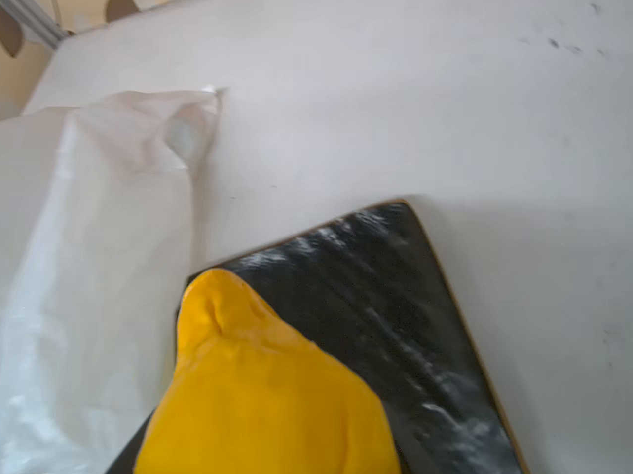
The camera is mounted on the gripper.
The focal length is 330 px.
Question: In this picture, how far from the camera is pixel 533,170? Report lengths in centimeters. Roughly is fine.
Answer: 26 cm

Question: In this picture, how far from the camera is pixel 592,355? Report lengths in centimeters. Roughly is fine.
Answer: 21 cm

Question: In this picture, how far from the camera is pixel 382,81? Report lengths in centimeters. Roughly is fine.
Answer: 33 cm

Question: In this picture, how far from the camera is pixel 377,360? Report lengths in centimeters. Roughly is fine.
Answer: 22 cm

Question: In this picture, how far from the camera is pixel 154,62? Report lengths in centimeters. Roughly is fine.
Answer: 49 cm

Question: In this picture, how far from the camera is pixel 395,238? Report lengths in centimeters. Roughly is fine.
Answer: 25 cm

